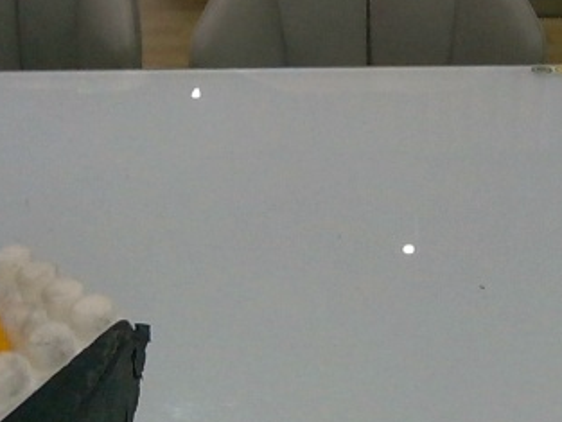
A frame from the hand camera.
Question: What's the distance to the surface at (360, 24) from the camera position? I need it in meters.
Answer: 0.962 meters from the camera.

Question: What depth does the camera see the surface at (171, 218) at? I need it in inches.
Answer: Around 24.3 inches.

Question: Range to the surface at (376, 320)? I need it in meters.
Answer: I'd say 0.492 meters.

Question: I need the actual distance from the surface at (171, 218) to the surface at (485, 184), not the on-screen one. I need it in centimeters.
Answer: Around 27.8 centimeters.

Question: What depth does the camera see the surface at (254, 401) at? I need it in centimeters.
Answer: Estimated at 43.9 centimeters.

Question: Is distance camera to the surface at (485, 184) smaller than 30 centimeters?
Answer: No

